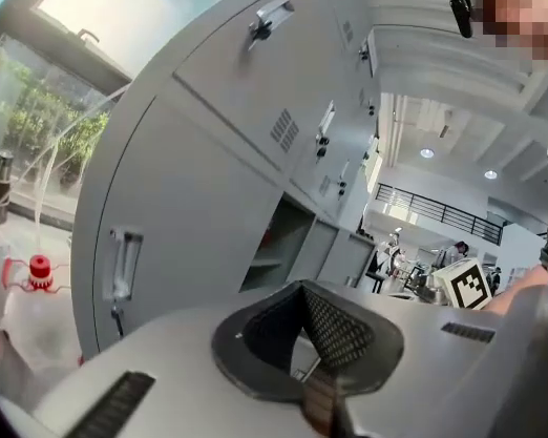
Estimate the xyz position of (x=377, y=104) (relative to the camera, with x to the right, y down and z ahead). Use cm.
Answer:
(63.8, -72.8, 72.3)

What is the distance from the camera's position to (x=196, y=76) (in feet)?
0.474

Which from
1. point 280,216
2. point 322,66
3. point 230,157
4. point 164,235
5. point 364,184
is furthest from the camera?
point 364,184

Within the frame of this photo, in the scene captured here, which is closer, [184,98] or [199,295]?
[184,98]

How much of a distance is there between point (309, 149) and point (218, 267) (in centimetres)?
34.5

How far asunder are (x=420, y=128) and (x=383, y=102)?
6.914ft

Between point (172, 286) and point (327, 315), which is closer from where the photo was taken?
point (327, 315)

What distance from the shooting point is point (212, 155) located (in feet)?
0.694

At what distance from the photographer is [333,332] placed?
72 mm

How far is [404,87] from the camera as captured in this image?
1.039m

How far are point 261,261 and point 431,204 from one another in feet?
27.799

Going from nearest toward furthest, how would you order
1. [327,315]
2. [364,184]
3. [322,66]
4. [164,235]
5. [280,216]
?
[327,315]
[164,235]
[322,66]
[280,216]
[364,184]

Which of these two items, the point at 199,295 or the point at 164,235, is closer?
the point at 164,235

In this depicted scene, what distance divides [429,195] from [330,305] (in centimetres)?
862.1

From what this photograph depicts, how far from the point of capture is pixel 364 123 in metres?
0.640

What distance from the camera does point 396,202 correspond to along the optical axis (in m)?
5.892

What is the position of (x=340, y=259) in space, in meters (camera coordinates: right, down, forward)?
(0.245, 0.157, 0.551)

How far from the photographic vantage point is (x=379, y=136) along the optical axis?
15.883 ft

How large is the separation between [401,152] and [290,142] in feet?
27.221

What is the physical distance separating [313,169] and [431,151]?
26.626ft

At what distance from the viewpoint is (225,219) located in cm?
27.3

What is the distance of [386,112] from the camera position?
3.713 m

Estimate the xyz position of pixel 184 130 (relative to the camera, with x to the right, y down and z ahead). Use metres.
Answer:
(-0.114, -0.106, 0.169)
